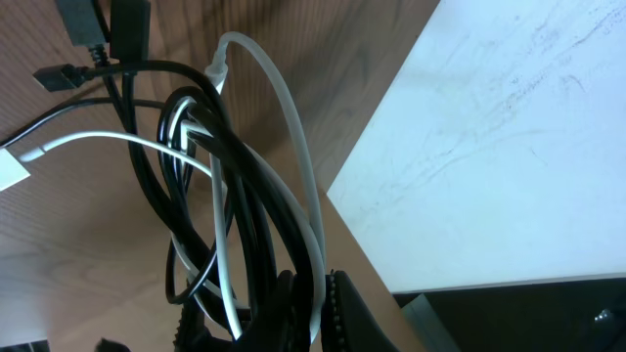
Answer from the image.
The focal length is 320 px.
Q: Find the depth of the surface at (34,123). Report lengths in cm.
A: Looks like 21.8 cm.
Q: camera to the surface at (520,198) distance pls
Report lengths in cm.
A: 40.0 cm or so.
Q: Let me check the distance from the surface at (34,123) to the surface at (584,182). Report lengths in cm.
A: They're about 48.5 cm apart.
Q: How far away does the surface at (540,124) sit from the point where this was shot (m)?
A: I'd say 0.334 m.
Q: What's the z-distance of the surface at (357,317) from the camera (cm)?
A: About 6.7 cm.
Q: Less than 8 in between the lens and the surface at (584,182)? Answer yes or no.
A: No.
